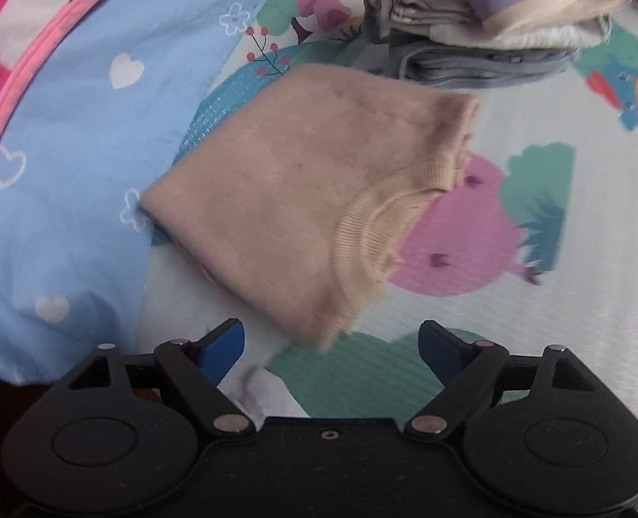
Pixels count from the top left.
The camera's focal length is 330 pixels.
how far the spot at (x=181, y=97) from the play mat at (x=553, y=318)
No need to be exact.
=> The estimated distance from the play mat at (x=553, y=318) to the spot at (x=181, y=97) is 39 centimetres.
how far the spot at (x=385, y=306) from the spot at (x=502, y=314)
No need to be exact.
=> The estimated distance from the spot at (x=502, y=314) to the spot at (x=385, y=306) is 9 centimetres.
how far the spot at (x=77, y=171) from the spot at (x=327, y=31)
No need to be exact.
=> The estimated distance from the spot at (x=327, y=31) to the spot at (x=77, y=171) is 38 centimetres.
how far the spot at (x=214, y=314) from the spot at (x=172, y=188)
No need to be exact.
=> The estimated distance from the spot at (x=172, y=188) to the spot at (x=214, y=314) is 12 centimetres.
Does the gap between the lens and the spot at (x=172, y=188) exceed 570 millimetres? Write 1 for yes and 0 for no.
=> 0
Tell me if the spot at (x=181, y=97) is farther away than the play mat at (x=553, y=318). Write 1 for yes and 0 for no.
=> 1
